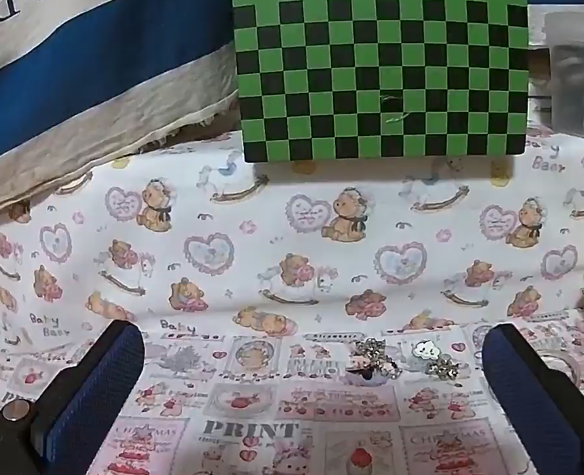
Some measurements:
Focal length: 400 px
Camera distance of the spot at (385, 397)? 9.1 inches
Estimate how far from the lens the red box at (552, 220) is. can't see any red box
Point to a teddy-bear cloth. (247, 229)
